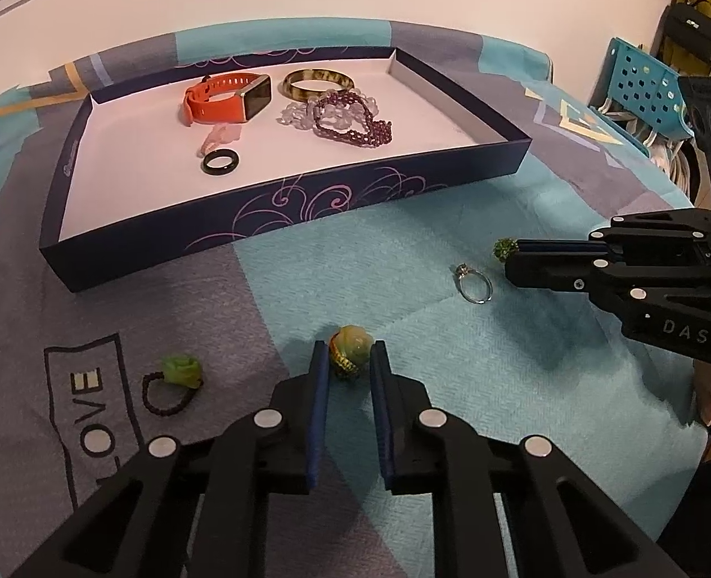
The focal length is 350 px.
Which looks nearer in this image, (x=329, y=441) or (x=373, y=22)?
(x=329, y=441)

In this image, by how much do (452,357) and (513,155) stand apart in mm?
155

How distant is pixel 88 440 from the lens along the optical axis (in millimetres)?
92

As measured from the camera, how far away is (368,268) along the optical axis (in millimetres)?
160

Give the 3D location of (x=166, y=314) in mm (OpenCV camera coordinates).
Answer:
(-79, 12, 130)

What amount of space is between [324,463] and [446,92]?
0.290 metres

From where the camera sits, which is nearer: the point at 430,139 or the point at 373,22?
the point at 430,139

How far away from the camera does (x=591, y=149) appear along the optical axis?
0.299 m

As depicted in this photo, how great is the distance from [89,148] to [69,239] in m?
0.138

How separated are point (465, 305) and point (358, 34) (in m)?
0.349

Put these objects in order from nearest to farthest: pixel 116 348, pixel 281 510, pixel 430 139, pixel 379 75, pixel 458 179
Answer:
pixel 281 510 → pixel 116 348 → pixel 458 179 → pixel 430 139 → pixel 379 75

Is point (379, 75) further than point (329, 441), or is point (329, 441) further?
point (379, 75)

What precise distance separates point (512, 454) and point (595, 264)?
0.321 feet

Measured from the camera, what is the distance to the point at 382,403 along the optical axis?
0.089 metres

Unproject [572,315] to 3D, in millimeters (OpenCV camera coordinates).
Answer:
(117, 16, 161)

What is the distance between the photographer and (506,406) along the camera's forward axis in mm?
129

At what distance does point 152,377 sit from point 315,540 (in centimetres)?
8.4

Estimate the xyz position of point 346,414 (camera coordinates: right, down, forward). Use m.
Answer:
(-0.003, 0.046, 0.120)

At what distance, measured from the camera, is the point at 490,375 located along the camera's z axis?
0.448ft

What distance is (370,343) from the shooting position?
12.7cm

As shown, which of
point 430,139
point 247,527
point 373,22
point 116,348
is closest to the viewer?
point 247,527

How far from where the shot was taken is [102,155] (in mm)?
180

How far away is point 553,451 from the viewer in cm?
6.4
